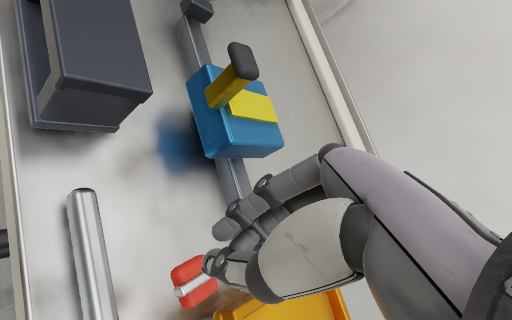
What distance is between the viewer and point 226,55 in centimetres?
50.4

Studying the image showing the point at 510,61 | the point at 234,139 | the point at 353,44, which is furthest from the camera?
the point at 353,44

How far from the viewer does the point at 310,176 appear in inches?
4.94

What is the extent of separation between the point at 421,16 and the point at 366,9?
0.915 ft

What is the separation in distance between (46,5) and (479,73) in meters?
1.514

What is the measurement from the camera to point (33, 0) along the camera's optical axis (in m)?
0.258

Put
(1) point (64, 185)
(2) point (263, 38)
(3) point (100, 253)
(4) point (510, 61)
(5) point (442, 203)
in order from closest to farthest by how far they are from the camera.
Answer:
(5) point (442, 203) → (3) point (100, 253) → (1) point (64, 185) → (2) point (263, 38) → (4) point (510, 61)

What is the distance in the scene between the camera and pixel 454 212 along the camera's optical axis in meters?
0.069

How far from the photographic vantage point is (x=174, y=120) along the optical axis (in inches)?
13.84

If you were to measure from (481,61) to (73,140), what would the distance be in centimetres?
152.4

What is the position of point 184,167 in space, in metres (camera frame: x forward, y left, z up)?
(0.334, 0.084, -0.009)

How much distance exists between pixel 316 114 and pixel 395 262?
26.61 inches

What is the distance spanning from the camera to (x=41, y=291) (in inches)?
7.76

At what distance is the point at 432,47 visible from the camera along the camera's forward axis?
4.315 feet

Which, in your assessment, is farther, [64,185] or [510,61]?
[510,61]

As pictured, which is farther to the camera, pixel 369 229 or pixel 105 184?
pixel 105 184

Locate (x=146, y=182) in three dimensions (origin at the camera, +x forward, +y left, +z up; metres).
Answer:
(0.290, 0.112, -0.023)

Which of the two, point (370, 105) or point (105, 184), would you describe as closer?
point (105, 184)

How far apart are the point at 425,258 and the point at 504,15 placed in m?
1.595

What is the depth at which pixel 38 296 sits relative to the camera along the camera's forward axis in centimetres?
19.5

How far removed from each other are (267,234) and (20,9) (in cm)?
29.3

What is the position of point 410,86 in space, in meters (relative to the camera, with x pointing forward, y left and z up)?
(1.373, -0.747, 0.355)

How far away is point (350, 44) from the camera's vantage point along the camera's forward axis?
5.095ft
